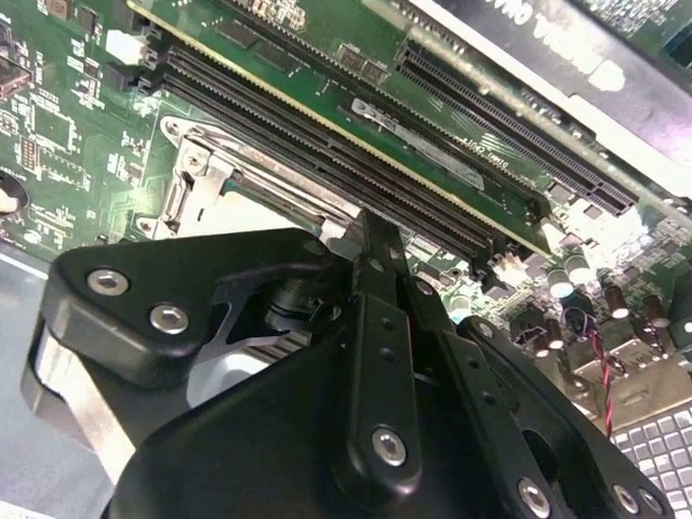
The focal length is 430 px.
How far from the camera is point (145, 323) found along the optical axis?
67mm

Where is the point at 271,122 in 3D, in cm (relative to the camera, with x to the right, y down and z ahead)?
(-2.6, -4.8, 15.4)

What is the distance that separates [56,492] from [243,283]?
0.514 feet

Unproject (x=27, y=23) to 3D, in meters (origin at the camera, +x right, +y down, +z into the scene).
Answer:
(-0.109, -0.080, 0.145)

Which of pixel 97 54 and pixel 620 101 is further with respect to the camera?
pixel 97 54

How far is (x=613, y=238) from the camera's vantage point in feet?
0.520

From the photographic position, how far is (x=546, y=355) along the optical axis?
0.663 feet

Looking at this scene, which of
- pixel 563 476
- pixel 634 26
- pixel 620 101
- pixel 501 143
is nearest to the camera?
pixel 620 101

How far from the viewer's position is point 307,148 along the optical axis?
0.511 ft

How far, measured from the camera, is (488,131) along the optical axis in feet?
0.464

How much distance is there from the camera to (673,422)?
15.7 cm

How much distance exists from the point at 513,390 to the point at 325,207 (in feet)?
0.321

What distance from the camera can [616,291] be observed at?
17.0 centimetres

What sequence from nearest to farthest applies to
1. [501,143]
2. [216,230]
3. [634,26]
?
[634,26] → [501,143] → [216,230]

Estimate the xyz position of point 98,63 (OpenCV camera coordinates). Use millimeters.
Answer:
(-87, -69, 150)

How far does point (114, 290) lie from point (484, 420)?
6.7 cm

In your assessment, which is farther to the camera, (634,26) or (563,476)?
(634,26)

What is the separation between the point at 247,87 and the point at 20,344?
167 millimetres

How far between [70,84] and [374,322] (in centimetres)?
14.9

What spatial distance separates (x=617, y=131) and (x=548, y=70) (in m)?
0.015

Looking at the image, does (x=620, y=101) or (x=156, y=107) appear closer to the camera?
(x=620, y=101)

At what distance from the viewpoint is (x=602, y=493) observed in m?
0.077

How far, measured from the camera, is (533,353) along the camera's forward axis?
0.198 metres
